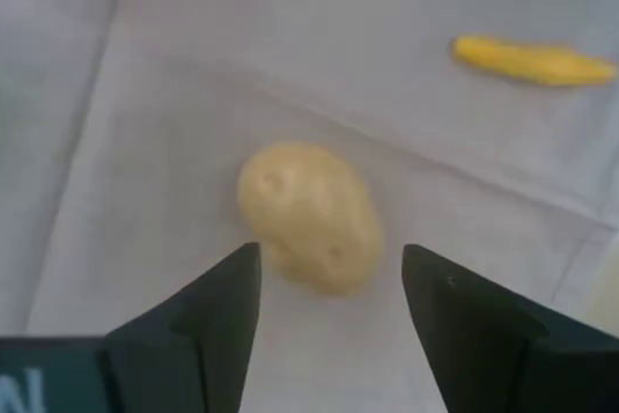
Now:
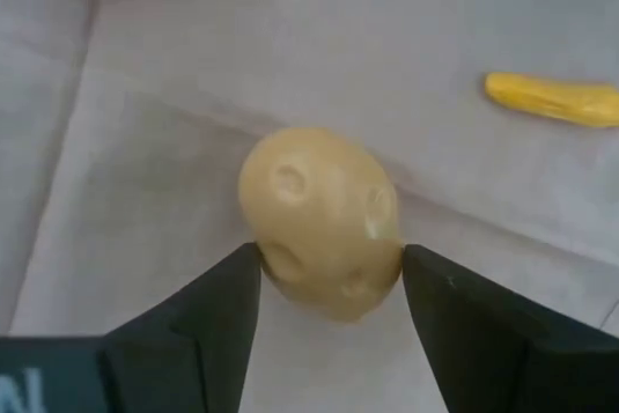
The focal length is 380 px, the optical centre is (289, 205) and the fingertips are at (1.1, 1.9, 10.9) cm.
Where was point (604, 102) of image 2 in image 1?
[559, 62]
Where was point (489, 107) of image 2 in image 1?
[459, 68]
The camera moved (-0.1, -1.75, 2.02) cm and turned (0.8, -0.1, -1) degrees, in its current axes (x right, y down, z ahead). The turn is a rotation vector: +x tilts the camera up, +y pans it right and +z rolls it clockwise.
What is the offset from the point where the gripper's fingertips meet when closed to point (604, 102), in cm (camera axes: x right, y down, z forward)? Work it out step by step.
Same point in image 1: (559, 62)
Lens distortion: small
Without the rotation = (559, 62) rotated by (-0.8, 0.1, 1) degrees = (561, 73)
Shift in x = 561 − 604 = -43 px
Pixels from centre = 561 − 289 = 272 px
Depth = (focal length × move right − pixels from centre × move ahead) ÷ shift = (380 × (-0.1) − 272 × 2.02) ÷ (-43) = (-38 − 549.44) ÷ (-43) = -587.44 ÷ (-43) = 13.7 cm
Right of the camera ≈ 11.5 cm
Down from the camera ≈ -3.8 cm
Offset = (right, down, depth) − fingertips = (11.5, -3.8, 13.7) − (1.1, 1.9, 10.9) = (10.4, -5.7, 2.8) cm
Between the fingers? no
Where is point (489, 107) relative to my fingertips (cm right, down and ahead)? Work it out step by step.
Same point in image 1: (459, 68)
Lens distortion: small
Without the rotation = (459, 68) rotated by (-0.8, 0.1, 1) degrees = (461, 77)
Shift in y = 77 − 107 = -30 px
Pixels from centre = 77 − 205 = -128 px
Depth = (focal length × move down − pixels from centre × move ahead) ÷ shift = (380 × (-1.75) − (-128) × 2.02) ÷ (-30) = (-665 − (-258.56)) ÷ (-30) = -406.44 ÷ (-30) = 13.5 cm
Right of the camera ≈ 7.2 cm
Down from the camera ≈ -3.6 cm
Offset = (right, down, depth) − fingertips = (7.2, -3.6, 13.5) − (1.1, 1.9, 10.9) = (6.1, -5.5, 2.6) cm
Between the fingers? no
